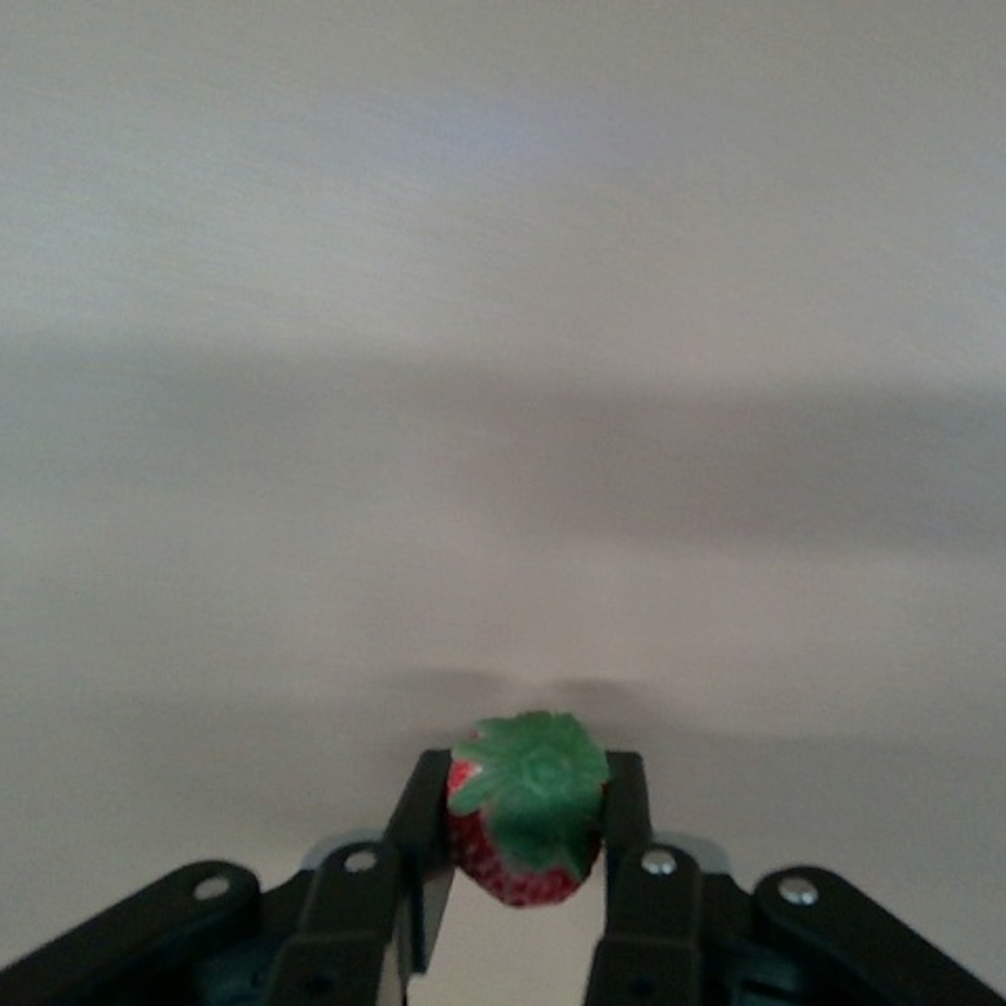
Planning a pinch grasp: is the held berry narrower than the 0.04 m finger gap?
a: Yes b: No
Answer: a
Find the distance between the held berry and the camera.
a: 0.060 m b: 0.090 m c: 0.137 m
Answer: c
